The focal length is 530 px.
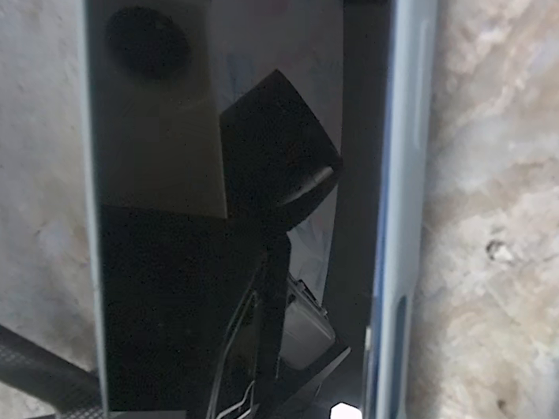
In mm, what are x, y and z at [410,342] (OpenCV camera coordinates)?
(23, 22, 90)

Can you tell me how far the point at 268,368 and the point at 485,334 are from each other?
0.146ft

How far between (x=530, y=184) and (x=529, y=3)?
0.024m

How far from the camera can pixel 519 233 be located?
3.09 inches

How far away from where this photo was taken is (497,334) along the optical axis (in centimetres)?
8.1

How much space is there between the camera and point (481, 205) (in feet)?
0.272

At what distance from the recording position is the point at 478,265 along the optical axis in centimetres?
8.3

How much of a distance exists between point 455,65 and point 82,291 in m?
0.113

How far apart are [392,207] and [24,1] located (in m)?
0.115

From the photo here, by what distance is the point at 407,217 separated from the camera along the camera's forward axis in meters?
0.087

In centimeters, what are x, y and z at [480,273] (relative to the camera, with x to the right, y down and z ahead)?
(3.3, 0.9, 8.3)

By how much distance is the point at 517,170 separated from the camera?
79mm

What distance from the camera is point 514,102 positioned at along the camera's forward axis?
79 millimetres

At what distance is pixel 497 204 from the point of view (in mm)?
81

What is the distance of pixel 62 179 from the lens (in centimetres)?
15.7

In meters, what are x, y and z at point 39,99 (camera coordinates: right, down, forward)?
(-0.056, -0.024, 0.160)

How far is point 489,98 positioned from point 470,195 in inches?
0.56

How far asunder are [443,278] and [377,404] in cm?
2.4
